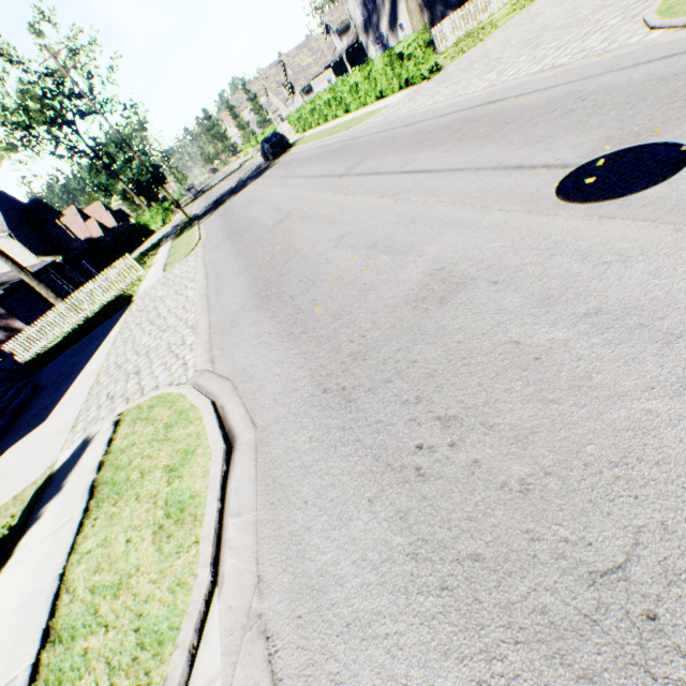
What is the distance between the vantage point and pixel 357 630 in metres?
1.96

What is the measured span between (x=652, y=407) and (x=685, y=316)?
76cm

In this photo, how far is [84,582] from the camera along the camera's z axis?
3.34 metres

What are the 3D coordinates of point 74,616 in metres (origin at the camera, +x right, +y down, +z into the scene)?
(-2.41, 2.46, 3.08)

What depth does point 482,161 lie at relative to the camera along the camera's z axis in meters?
5.79

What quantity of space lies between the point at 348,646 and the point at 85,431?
261 inches

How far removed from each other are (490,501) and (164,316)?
374 inches

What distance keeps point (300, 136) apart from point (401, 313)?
32.4 meters

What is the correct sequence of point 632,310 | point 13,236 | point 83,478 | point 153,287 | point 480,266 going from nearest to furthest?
point 632,310 → point 480,266 → point 83,478 → point 153,287 → point 13,236

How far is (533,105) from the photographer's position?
21.0 feet

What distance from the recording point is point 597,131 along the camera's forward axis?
14.9 ft

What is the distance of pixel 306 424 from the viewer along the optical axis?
3420mm

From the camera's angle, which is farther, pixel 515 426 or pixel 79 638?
pixel 79 638

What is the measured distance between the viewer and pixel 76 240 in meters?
37.2

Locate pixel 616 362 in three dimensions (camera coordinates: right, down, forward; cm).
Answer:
(181, 13, 227)

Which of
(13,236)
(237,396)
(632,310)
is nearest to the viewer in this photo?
(632,310)

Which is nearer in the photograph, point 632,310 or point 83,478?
point 632,310

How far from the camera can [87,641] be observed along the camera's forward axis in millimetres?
2803

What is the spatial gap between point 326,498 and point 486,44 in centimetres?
1895

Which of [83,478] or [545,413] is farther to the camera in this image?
[83,478]

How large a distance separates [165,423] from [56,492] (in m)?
2.08

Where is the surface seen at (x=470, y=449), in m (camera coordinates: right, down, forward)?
(0.88, 0.74, 2.37)

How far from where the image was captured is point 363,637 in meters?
1.92
